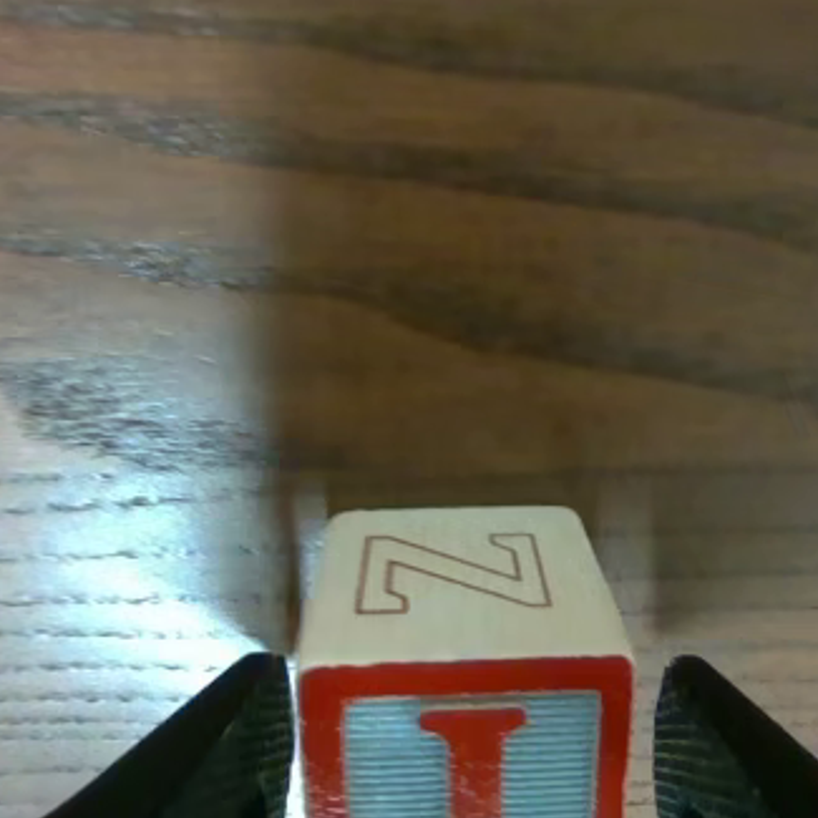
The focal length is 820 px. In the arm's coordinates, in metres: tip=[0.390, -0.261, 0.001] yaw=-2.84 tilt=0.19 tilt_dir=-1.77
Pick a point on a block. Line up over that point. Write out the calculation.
Block: at (464, 645)
Spot straight below the gripper: (459, 697)
Gap right in the image: about -0.001 m
Gap up in the image: about 0.019 m
Image right, in the arm's axes = (cos(yaw), sin(yaw)) = (cos(-2.84), sin(-2.84)) = (-0.955, -0.297)
Image up, in the arm's axes = (-sin(yaw), cos(yaw)) = (0.297, -0.955)
Move = gap right * image right + gap up * image up = -0.001 * (-0.955, -0.297) + 0.019 * (0.297, -0.955) = (0.007, -0.018) m
New position = tip + move = (0.390, -0.261) + (0.007, -0.018) = (0.397, -0.279) m
Distance to move = sqrt(0.007^2 + (-0.018)^2) = 0.019 m
Lined up already (within 0.02 m)? 0.019 < 0.02, so yes
